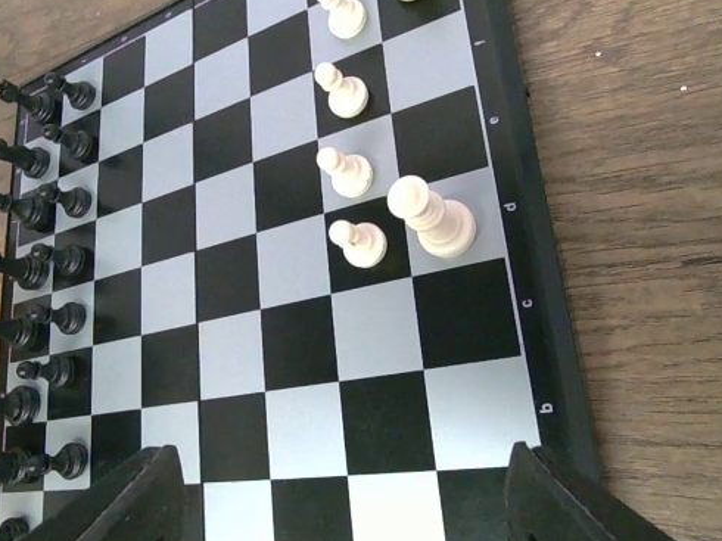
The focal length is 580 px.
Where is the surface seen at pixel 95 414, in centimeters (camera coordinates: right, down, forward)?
(-12.0, 6.5, 25.2)

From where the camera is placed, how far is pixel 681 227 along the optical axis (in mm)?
180

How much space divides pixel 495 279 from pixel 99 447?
18.6 cm

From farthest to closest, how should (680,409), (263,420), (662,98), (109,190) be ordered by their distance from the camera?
(109,190)
(263,420)
(662,98)
(680,409)

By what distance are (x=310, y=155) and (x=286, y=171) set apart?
0.012 m

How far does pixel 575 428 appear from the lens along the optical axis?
16.6 centimetres

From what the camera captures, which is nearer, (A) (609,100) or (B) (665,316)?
(B) (665,316)

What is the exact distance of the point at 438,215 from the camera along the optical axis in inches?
6.70

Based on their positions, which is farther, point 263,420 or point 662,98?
point 263,420

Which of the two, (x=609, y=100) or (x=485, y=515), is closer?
(x=485, y=515)

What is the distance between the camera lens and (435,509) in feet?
0.586

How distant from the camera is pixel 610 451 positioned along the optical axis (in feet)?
0.577

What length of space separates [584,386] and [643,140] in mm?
83

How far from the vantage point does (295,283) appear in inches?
8.60

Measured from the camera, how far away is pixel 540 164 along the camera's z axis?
0.669ft

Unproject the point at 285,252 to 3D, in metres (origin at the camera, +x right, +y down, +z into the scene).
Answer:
(-0.030, -0.007, 0.223)

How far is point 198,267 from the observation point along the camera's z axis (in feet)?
0.795

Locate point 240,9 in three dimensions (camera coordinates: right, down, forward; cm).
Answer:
(-5.6, -12.2, 26.5)

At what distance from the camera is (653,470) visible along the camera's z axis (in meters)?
0.170

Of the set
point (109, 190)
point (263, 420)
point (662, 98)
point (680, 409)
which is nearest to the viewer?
point (680, 409)

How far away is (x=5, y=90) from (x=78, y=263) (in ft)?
0.354

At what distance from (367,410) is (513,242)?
74mm
